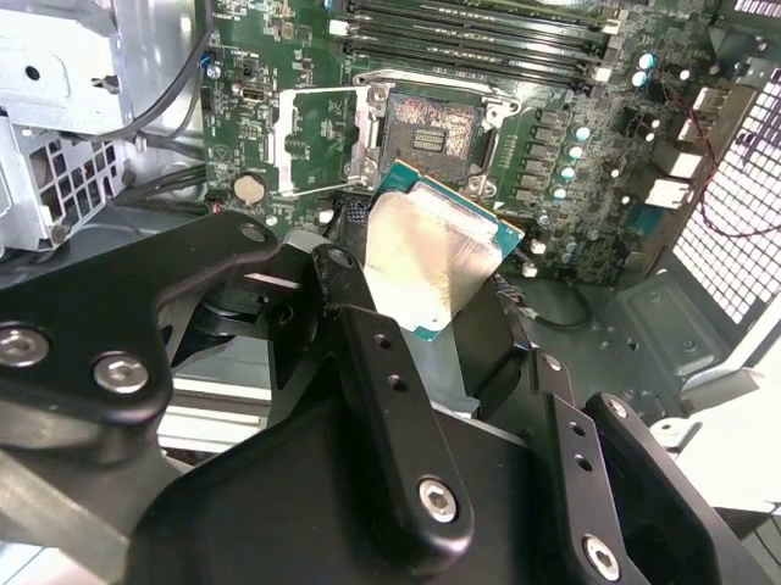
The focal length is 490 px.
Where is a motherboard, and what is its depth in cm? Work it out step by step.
Position in the image: (538, 109)
Edge pixels: (206, 141), (697, 141)
Apparent span = 697 - 206 = 491 px
Physical span: about 30.3 cm
Distance from the camera = focal length * physical span / apparent span = 490 * 30.3 / 491 = 30.2 cm
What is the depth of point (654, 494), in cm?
9.1
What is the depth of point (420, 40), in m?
0.27
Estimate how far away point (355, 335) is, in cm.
8.5
